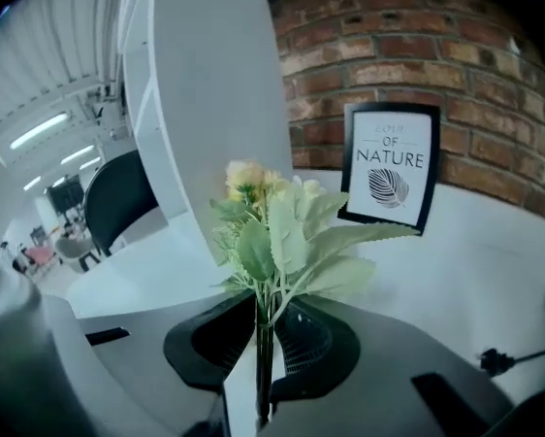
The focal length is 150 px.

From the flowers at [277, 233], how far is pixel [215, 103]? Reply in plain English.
I'd say 17.3 centimetres.
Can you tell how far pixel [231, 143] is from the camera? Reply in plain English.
Depth: 17.6 centimetres.
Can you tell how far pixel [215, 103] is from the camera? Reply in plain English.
Its depth is about 14.3 centimetres.
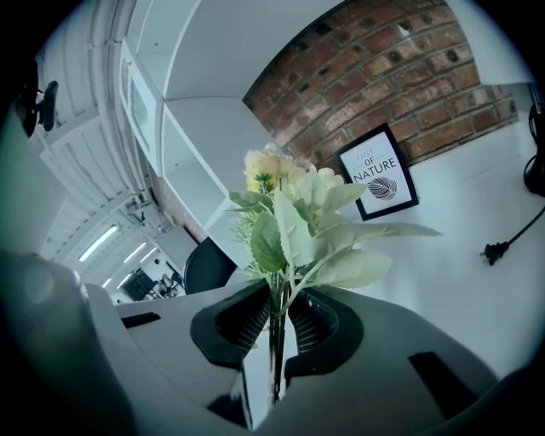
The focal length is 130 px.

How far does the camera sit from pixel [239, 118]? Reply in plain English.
It's 27.2 centimetres away.
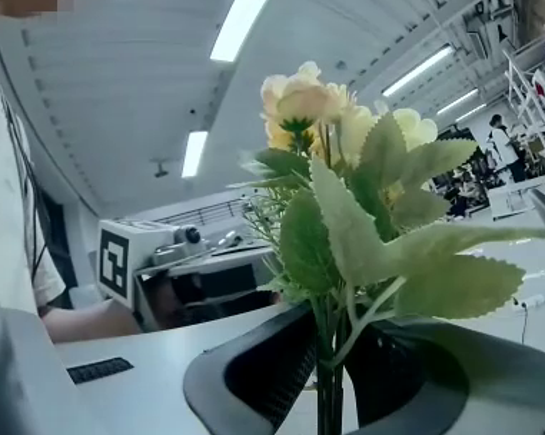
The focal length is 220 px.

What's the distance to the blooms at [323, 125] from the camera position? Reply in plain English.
Roughly 10.2 centimetres.
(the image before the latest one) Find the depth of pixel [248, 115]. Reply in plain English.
Approximately 30.2 centimetres.
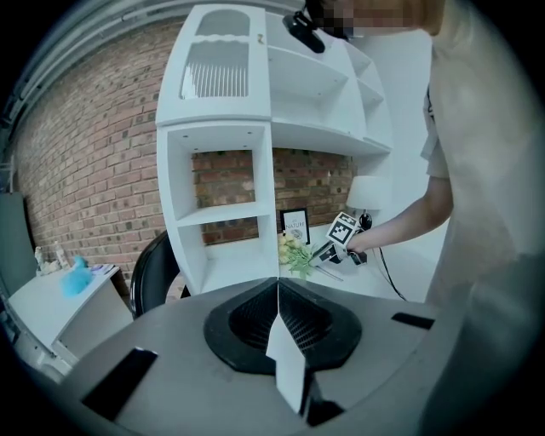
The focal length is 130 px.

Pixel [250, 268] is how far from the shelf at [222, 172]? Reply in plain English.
About 45.0 centimetres.
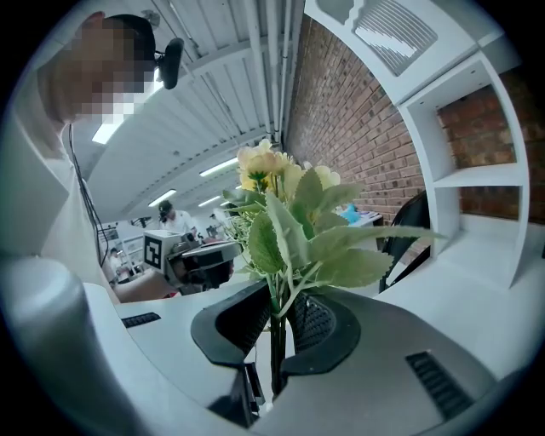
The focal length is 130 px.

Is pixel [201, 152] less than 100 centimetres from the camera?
No
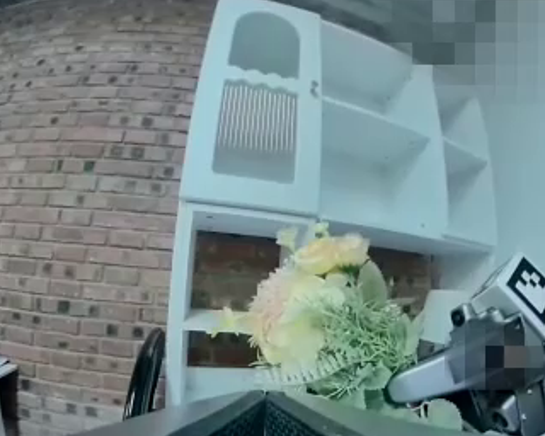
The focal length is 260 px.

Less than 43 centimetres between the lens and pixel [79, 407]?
No
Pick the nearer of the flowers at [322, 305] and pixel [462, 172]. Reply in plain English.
It looks like the flowers at [322, 305] is nearer.
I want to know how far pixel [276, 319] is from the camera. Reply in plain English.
Somewhere near 18.3 centimetres.
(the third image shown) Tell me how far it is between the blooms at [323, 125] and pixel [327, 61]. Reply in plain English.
approx 287.3 centimetres
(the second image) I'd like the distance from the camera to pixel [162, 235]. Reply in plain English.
Depth: 172.4 centimetres.
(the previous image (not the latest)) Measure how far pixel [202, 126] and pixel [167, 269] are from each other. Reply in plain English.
266.7 centimetres
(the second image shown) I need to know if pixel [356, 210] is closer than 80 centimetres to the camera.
Yes
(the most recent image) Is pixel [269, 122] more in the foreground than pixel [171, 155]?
Yes
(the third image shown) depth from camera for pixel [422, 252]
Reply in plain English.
It's 7.0 centimetres away.
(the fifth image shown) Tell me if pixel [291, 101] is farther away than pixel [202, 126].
No
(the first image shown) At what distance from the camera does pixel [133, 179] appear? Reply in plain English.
I'd say 30.2 centimetres.
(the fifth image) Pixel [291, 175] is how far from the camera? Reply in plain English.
Close to 11.0 centimetres.
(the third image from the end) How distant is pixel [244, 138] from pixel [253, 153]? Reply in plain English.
About 11.7 centimetres, straight-line.
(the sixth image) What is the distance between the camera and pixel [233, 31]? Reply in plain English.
About 63.1 centimetres from the camera.
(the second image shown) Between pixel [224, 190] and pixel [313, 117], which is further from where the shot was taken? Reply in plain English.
The farther one is pixel [313, 117].
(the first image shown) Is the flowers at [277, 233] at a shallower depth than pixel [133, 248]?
Yes
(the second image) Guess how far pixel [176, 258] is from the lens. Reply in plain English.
Depth: 176.3 centimetres.
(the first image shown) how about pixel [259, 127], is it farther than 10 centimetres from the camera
Yes
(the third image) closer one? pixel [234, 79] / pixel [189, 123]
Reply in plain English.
Should be pixel [234, 79].
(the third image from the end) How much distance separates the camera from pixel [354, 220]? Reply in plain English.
Roughly 35.1 centimetres from the viewpoint.
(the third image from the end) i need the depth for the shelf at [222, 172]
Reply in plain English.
The shelf at [222, 172] sits about 56.0 centimetres away.
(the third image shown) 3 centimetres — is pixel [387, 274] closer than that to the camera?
No
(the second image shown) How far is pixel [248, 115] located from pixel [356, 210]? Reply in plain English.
Looks like 40.6 centimetres.
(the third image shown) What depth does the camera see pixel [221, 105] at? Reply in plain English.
Estimated at 232.3 centimetres.
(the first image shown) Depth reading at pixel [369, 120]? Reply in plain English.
Pixel [369, 120] sits about 18.7 centimetres away.
